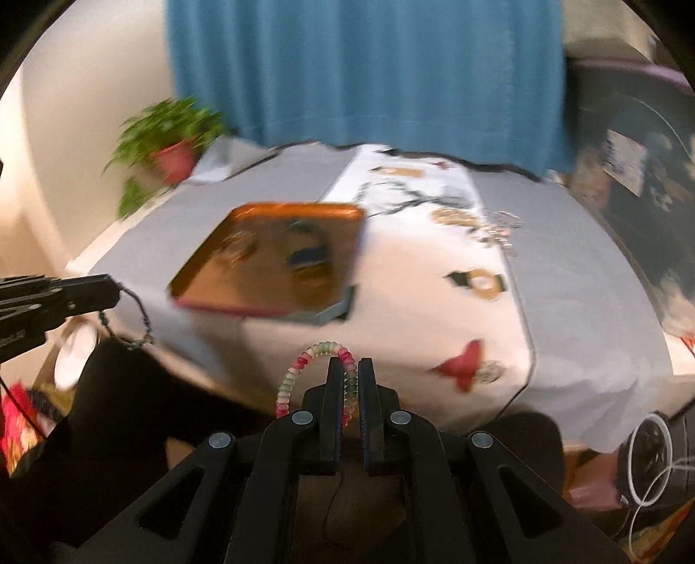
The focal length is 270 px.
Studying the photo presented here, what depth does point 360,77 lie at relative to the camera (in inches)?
22.63

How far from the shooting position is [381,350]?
0.255 m

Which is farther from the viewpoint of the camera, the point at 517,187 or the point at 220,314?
the point at 517,187

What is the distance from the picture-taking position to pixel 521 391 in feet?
0.757

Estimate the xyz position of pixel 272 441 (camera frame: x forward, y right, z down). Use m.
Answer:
(0.065, -0.021, 0.042)

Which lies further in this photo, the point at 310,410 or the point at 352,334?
the point at 352,334

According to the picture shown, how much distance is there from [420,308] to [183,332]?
12.95 inches

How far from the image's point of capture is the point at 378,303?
29.1cm

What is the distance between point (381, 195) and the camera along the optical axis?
49.2cm

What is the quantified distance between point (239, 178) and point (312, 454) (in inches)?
28.86

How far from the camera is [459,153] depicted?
609mm

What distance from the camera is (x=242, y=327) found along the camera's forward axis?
28.9 centimetres

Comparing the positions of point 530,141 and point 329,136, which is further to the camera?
point 329,136

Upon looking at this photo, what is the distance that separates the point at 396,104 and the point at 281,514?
79.3cm

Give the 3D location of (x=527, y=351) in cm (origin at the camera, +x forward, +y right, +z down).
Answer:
(23.0, 18.8, 6.1)

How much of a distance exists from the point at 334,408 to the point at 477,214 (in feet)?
1.520

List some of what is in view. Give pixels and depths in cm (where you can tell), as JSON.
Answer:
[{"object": "tray", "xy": [269, 260], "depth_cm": 35.8}, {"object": "bracelet", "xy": [313, 360]}]

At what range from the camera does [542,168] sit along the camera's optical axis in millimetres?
544
